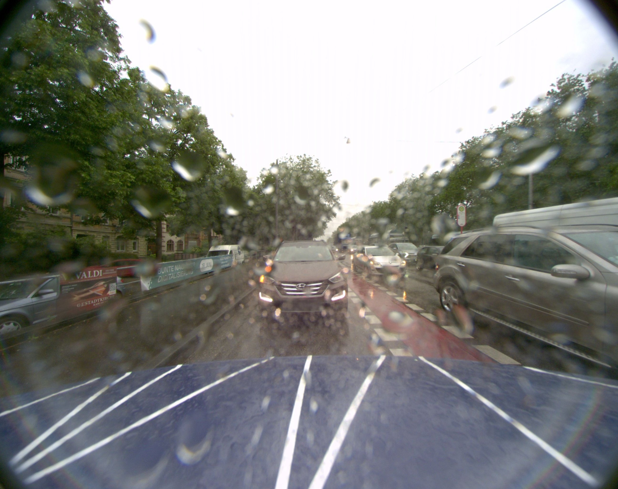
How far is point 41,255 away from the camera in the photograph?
50.9ft

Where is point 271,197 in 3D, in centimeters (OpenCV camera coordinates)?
(-752, -950, 4210)

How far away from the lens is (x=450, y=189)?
3771 cm

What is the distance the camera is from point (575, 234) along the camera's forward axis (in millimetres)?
4929

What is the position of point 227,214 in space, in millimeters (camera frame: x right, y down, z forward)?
(-10914, -4304, 28521)

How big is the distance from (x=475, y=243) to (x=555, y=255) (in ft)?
4.80

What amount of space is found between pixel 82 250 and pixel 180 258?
21652mm

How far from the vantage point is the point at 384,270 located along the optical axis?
916cm

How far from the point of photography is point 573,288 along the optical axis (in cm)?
235

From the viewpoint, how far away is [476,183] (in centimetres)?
3460

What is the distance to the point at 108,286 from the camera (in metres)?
4.93

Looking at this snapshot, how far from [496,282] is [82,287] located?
7.46m

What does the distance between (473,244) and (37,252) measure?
24.7 meters

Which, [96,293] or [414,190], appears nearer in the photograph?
[96,293]

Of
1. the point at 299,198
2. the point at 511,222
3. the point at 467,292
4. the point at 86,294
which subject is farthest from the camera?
the point at 299,198

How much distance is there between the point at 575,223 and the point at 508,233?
1683 mm

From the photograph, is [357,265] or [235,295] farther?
[357,265]

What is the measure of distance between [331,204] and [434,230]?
27.1m

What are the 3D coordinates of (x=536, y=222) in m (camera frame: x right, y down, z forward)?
(6.05, -0.64, 5.80)

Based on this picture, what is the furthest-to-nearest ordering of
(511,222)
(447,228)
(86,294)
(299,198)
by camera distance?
(447,228) > (299,198) > (511,222) > (86,294)

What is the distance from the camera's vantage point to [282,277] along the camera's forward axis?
4.44m

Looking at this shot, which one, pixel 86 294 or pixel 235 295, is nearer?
pixel 86 294

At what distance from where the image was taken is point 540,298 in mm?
2671
